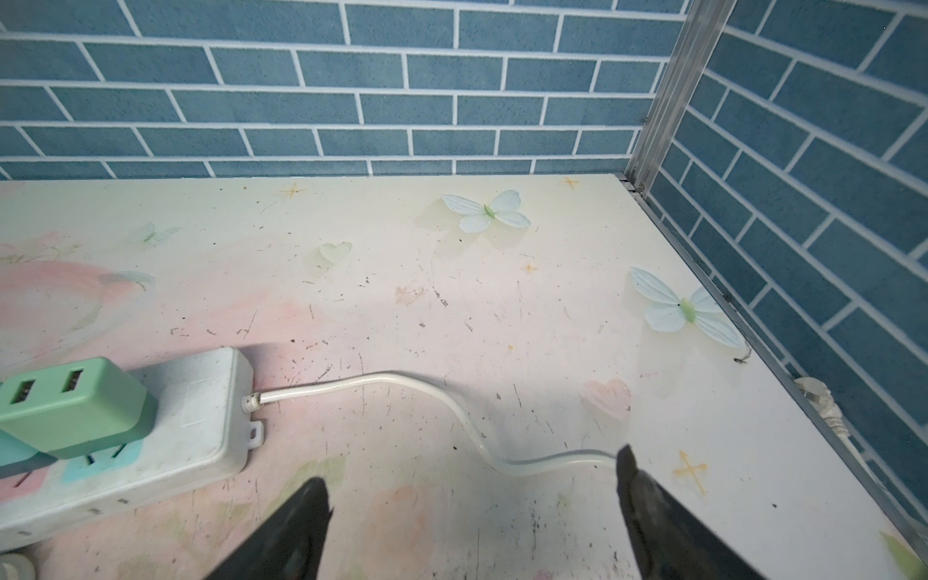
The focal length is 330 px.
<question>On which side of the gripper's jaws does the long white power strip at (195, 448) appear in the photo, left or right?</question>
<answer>left</answer>
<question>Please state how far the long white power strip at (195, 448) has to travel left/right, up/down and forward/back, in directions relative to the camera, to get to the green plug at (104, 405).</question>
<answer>left: 0.026 meters, then up: 0.030 meters, then back: 0.023 meters</answer>
